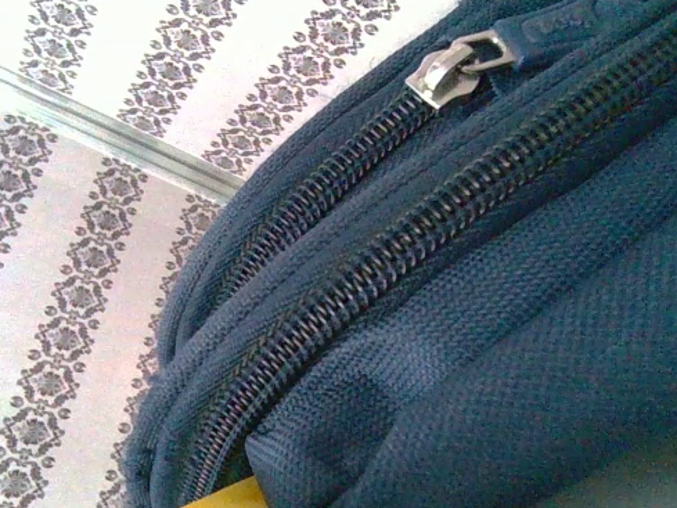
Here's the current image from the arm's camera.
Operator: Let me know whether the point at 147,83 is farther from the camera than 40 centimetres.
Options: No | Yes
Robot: Yes
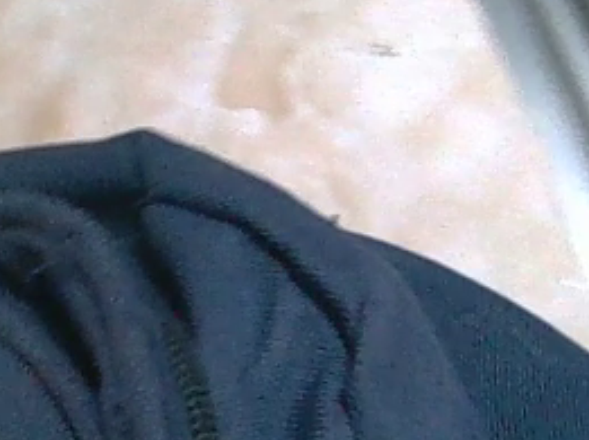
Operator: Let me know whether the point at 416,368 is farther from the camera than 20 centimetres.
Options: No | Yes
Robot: No
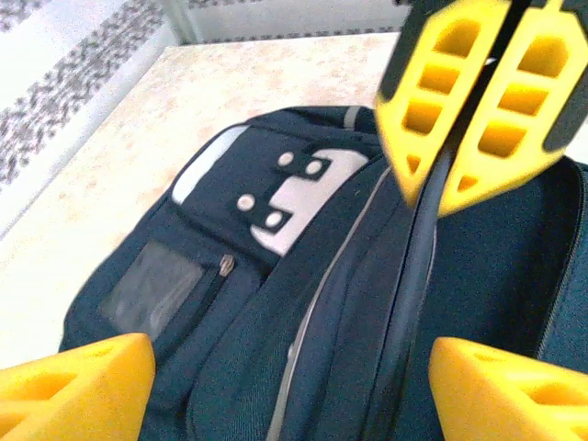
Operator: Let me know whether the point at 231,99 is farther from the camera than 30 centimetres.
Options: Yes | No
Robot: Yes
